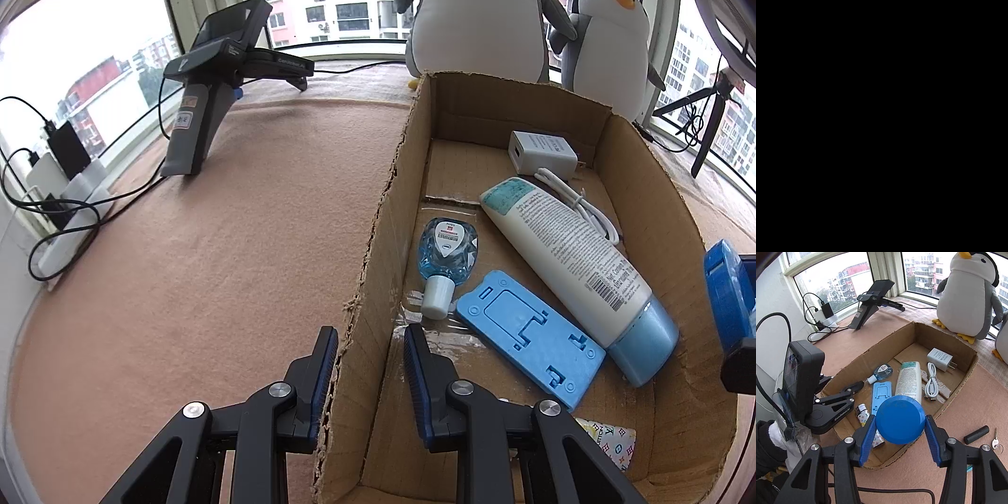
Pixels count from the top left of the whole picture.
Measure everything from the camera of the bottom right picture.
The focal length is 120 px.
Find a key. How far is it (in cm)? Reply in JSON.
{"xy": [995, 441], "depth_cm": 15.8}
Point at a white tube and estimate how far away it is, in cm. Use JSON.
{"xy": [910, 380], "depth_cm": 20.8}
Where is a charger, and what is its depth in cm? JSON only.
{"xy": [940, 359], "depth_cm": 22.6}
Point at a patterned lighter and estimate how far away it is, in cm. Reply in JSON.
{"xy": [863, 414], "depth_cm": 20.1}
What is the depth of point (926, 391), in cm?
21.0
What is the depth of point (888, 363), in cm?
27.2
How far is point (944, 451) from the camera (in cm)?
6.6
